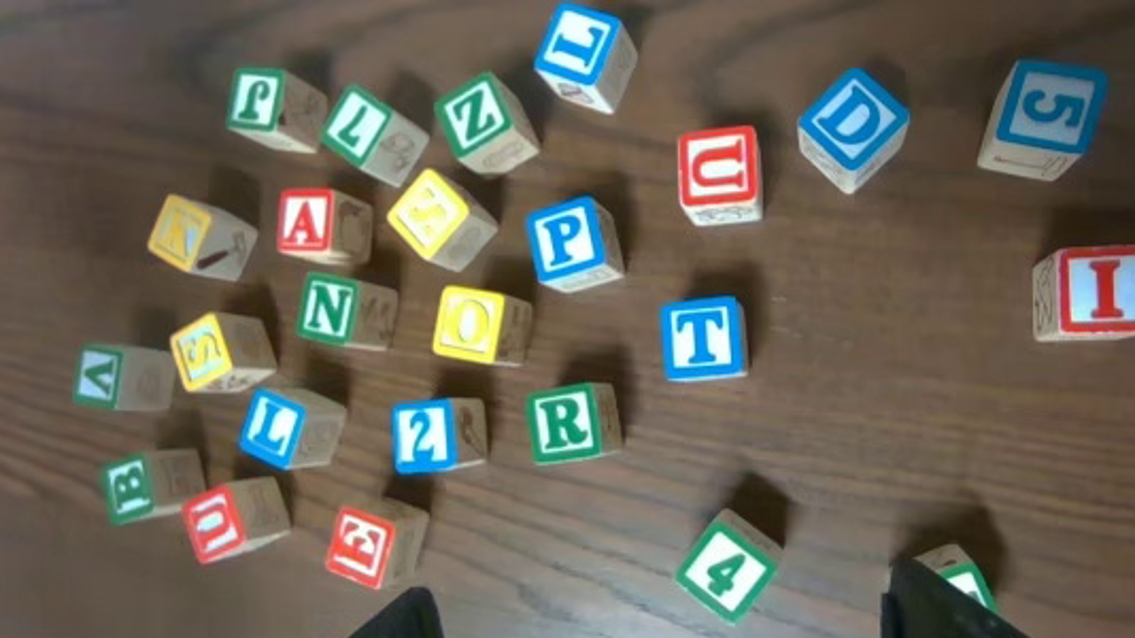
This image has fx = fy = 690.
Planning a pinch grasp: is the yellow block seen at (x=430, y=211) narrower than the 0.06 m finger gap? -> yes
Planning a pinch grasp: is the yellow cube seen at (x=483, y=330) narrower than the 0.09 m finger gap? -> yes
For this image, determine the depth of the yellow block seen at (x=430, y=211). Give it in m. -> 0.299 m
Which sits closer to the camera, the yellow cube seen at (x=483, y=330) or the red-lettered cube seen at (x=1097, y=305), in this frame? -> the red-lettered cube
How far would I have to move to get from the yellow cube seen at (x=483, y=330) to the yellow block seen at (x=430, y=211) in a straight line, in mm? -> 59 mm
